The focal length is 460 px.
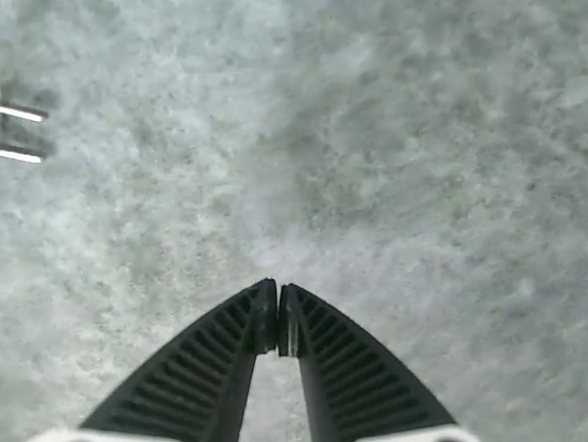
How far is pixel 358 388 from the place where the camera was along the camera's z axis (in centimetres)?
9.1

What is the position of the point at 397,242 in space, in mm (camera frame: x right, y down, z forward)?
(33, 7, 145)

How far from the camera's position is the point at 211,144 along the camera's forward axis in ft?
0.465

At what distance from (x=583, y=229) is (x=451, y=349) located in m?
0.055

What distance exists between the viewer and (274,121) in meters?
0.138

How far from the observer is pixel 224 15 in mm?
131

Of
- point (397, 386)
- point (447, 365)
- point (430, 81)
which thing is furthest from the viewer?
point (447, 365)

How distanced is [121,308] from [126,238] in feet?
0.085

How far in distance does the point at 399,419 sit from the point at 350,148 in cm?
7.9

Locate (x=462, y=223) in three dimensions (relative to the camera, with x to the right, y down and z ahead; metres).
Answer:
(0.051, 0.001, 0.142)

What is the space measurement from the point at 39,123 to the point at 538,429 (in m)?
0.192

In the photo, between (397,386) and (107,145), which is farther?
(107,145)

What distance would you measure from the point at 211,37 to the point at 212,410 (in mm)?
99

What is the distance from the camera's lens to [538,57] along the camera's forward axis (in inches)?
4.98

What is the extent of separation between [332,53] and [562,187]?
0.078m

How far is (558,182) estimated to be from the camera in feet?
0.444

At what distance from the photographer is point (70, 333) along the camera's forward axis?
166 mm

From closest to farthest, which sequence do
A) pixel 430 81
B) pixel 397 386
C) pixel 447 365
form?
1. pixel 397 386
2. pixel 430 81
3. pixel 447 365

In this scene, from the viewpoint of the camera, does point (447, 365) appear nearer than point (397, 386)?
No

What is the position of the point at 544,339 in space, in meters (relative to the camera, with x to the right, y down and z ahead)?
(0.081, 0.038, 0.150)

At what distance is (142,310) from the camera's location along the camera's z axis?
161mm

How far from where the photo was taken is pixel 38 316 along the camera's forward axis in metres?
0.165

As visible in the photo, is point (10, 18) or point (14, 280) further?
point (14, 280)
